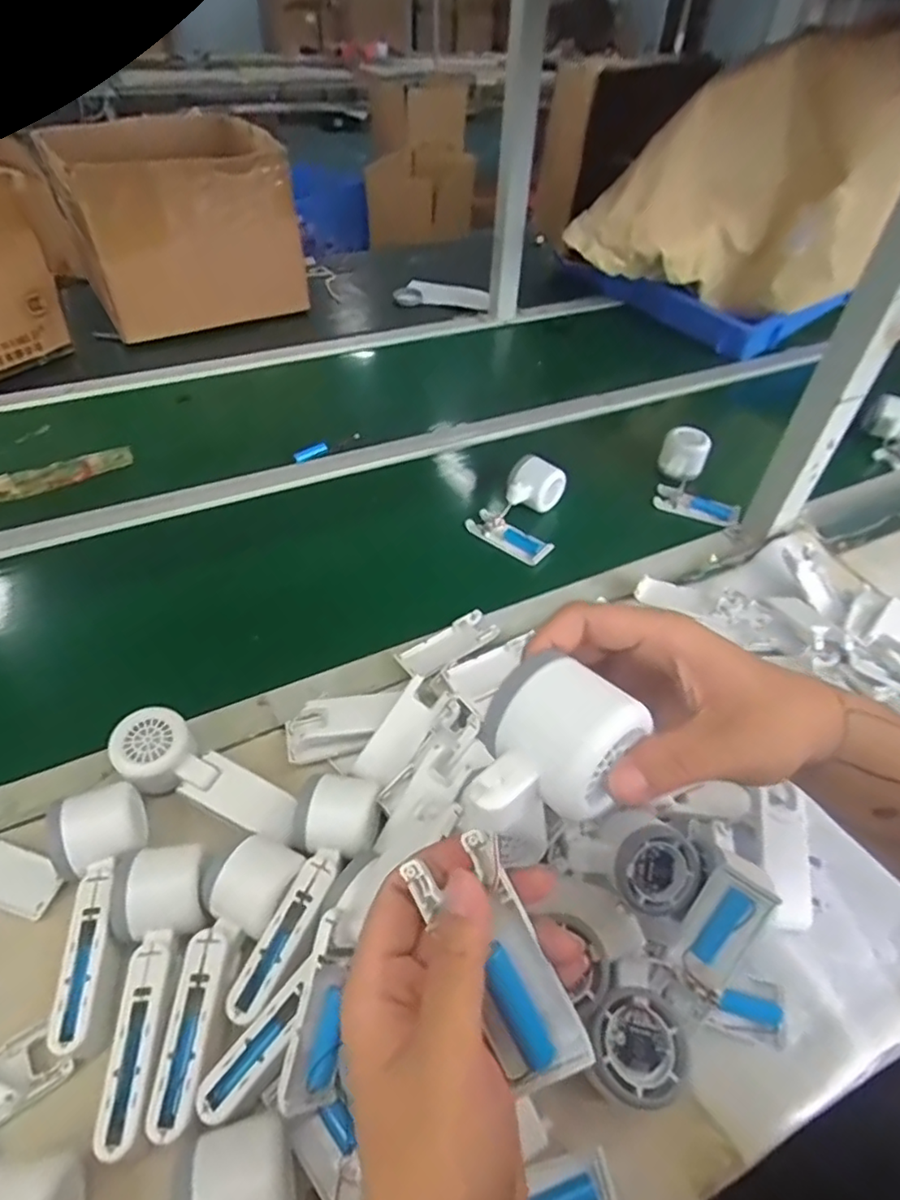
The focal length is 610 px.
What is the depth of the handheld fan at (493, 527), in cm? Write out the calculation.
Edge pixels: (550, 463), (498, 551)
Actual size ≈ 12.6 cm
Size in pixels = √((550 - 498)² + (551 - 463)²) = 102 px
Distance from the camera = focal length × actual size / size in pixels = 610 × 12.6 / 102 = 75.4 cm
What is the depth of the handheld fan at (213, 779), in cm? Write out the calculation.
Edge pixels: (121, 722), (290, 843)
Actual size ≈ 16.3 cm
Size in pixels = √((290 - 121)² + (843 - 722)²) = 208 px
Distance from the camera = focal length × actual size / size in pixels = 610 × 16.3 / 208 = 47.8 cm
